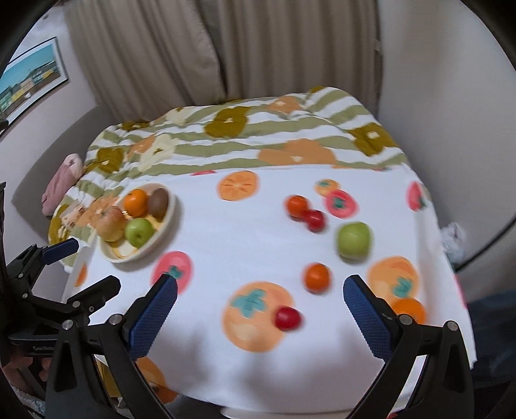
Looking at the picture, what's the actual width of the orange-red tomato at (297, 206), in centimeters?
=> 3.7cm
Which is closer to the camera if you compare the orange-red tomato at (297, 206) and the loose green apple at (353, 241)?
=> the loose green apple
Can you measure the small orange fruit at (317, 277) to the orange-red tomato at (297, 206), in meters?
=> 0.116m
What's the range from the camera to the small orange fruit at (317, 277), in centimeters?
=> 22.4cm
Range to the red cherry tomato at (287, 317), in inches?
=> 8.1in
